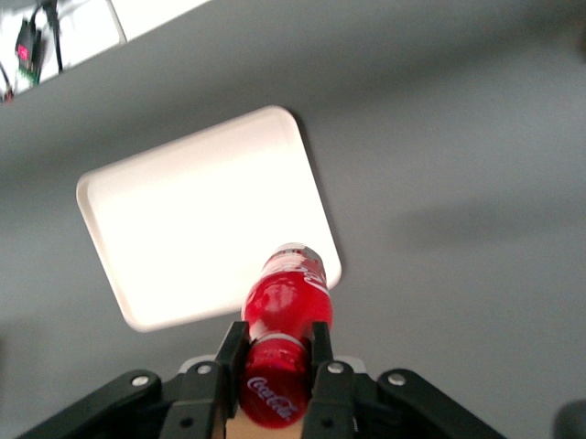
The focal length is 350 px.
For this image, determine the depth of the bottle at 286,302.
6.5 inches
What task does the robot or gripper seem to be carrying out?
It seems to be moving a Coca-Cola bottle to or from a tray.
If I drew a straight line from point 318,129 to point 264,208, how long would it be?
5.2 inches
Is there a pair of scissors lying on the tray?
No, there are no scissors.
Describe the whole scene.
A black gripper holds a red Coca-Cola bottle over a plain grey surface. A pale, rounded rectangular tray lies just beyond it, and some dark cables and a small device with a red light are visible in the top left corner.
How far does the cream-beige tray at 192,210 lie from the point of view of this shot?
20.6 inches
